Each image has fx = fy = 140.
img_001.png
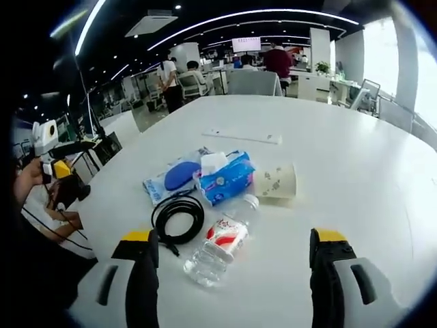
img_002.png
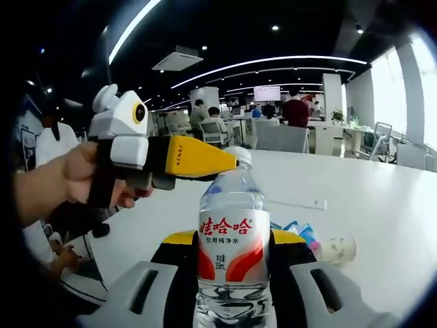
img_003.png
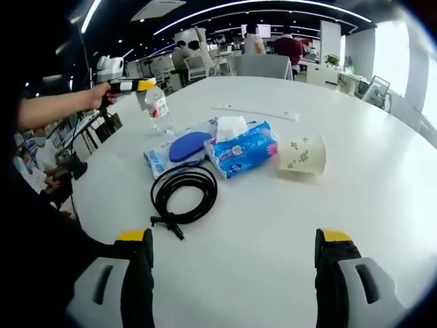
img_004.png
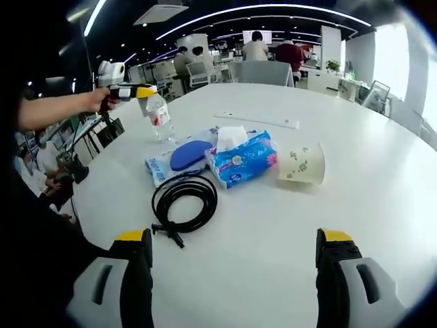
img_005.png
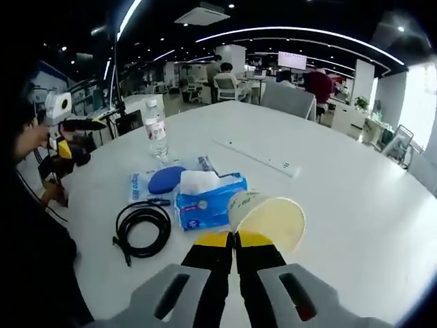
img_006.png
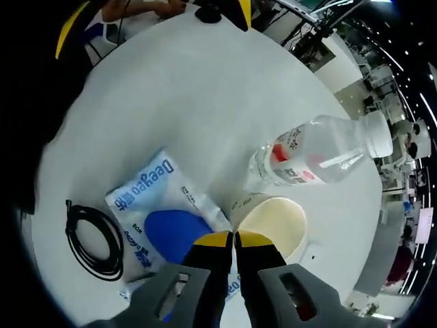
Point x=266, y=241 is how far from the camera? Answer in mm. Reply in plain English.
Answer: Judging by eye, point x=266, y=241 is 87 millimeters from the camera.
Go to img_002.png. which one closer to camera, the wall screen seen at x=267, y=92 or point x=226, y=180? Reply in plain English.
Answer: Out of the wall screen seen at x=267, y=92 and point x=226, y=180, closest to the camera is point x=226, y=180.
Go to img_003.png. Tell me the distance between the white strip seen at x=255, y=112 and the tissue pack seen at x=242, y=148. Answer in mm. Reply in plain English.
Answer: The 3D distance between the white strip seen at x=255, y=112 and the tissue pack seen at x=242, y=148 comes to 236 millimeters.
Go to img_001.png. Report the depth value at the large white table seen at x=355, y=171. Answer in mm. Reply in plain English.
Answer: Looking through the camera, the large white table seen at x=355, y=171 is about 310 millimeters away.
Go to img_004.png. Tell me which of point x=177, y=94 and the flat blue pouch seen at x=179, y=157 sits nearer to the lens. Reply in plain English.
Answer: Comparing point x=177, y=94 and the flat blue pouch seen at x=179, y=157, the smaller distance from the camera belongs to the flat blue pouch seen at x=179, y=157.
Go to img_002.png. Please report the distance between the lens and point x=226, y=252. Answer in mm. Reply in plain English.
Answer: The picture puts point x=226, y=252 at a depth of 81 millimeters.
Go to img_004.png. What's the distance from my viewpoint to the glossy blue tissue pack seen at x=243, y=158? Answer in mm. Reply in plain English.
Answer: From where the picture was taken, the glossy blue tissue pack seen at x=243, y=158 is about 275 millimeters away.
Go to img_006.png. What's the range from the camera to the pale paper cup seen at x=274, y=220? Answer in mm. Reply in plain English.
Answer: The pale paper cup seen at x=274, y=220 is at a depth of 126 millimeters.
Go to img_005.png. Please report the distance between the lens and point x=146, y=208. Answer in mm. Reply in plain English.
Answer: The distance from the camera to point x=146, y=208 is 253 millimeters.
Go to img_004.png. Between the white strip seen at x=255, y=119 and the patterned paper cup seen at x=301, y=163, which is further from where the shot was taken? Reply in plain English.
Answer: Of the patterned paper cup seen at x=301, y=163 and the white strip seen at x=255, y=119, the one sitting further away is the white strip.
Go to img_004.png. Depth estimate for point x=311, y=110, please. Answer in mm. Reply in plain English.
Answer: Point x=311, y=110 sits 506 millimeters from the camera.
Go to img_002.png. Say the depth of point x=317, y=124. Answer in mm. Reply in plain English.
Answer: Judging by eye, point x=317, y=124 is 2528 millimeters from the camera.
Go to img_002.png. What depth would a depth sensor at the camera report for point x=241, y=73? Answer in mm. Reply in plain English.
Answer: Along the camera's viewing axis, point x=241, y=73 is 4664 millimeters out.
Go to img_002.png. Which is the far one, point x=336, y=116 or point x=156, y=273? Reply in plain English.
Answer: Of the two, point x=336, y=116 and point x=156, y=273, the farther is point x=336, y=116.
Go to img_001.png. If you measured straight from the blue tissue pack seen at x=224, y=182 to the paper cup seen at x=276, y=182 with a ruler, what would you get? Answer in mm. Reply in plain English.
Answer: The straight-line distance between the blue tissue pack seen at x=224, y=182 and the paper cup seen at x=276, y=182 is 115 millimeters.
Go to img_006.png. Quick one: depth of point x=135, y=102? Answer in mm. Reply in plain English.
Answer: Measured from the camera, point x=135, y=102 is 172 millimeters away.
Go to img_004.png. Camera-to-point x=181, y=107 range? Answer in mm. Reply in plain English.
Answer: Seen from the camera, point x=181, y=107 lies at a depth of 682 millimeters.
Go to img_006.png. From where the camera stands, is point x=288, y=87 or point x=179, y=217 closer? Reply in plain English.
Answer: Of point x=288, y=87 and point x=179, y=217, the camera is closer to point x=179, y=217.
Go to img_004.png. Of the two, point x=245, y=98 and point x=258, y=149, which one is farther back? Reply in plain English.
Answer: Seen from the camera, of point x=245, y=98 and point x=258, y=149 the further one is point x=245, y=98.
